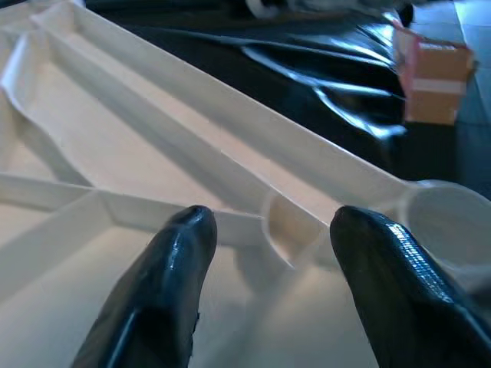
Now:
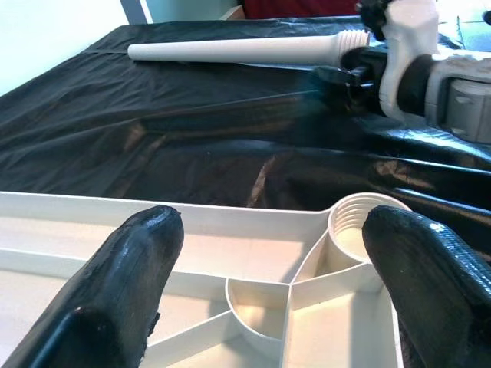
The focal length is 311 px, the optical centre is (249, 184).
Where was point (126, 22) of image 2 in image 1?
out of view
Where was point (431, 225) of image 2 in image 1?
on the gripper
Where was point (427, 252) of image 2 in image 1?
on the gripper
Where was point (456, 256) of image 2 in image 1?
on the gripper
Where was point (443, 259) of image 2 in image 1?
on the gripper
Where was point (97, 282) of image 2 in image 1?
on the gripper
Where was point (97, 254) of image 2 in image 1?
on the gripper
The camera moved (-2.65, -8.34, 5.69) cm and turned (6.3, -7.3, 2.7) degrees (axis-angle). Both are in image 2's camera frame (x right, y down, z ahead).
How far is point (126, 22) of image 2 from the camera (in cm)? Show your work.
Same point in image 1: out of view, so can't triangulate
Depth by eye ≈ 76.2 cm
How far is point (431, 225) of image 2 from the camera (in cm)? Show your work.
Same point in image 1: it moves with the camera, so can't triangulate
Depth by eye ≈ 7.8 cm
